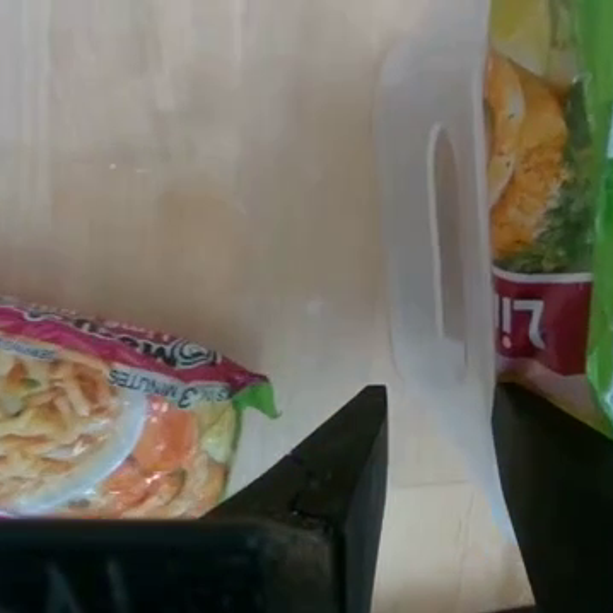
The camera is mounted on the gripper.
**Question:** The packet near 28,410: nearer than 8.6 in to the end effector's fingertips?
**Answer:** Yes.

